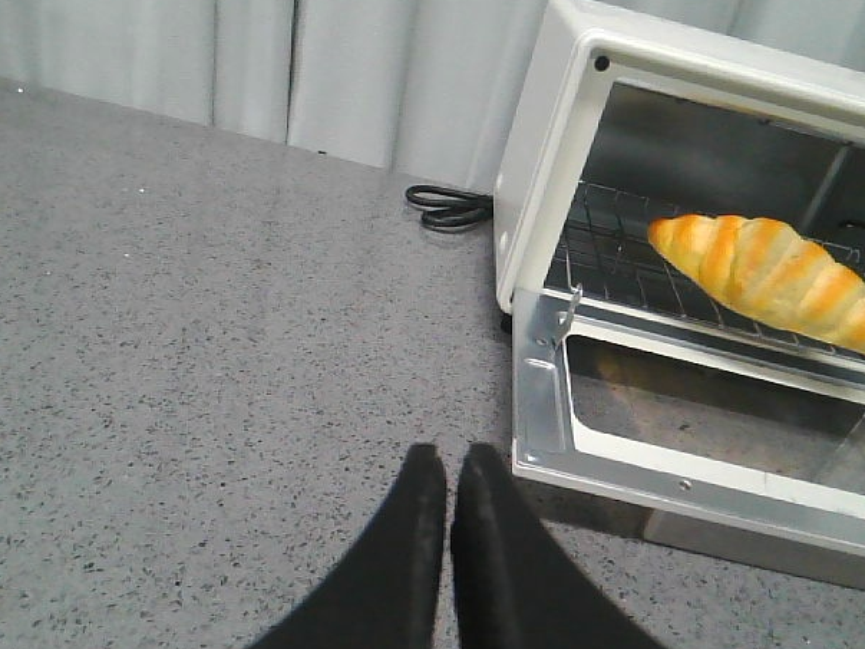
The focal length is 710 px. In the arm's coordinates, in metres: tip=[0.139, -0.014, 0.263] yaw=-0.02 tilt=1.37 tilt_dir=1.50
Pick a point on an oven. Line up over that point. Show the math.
Oven: pixel (548, 151)
Going straight down, the gripper lands: below the image
Gap right in the image ~ 0.070 m
Gap up in the image ~ 0.310 m
Image right, in the arm's axes = (cos(yaw), sin(yaw)) = (cos(-0.02), sin(-0.02)) = (1.000, -0.020)
Image up, in the arm's axes = (-sin(yaw), cos(yaw)) = (0.020, 1.000)
Move = gap right * image right + gap up * image up = 0.070 * (1.000, -0.020) + 0.310 * (0.020, 1.000) = (0.076, 0.309) m
New position = tip + move = (0.139, -0.014) + (0.076, 0.309) = (0.215, 0.295) m
Length of the move = sqrt(0.076**2 + 0.309**2) = 0.318 m
Lined up before moving (within 0.02 m)? 0.318 >= 0.02, so no
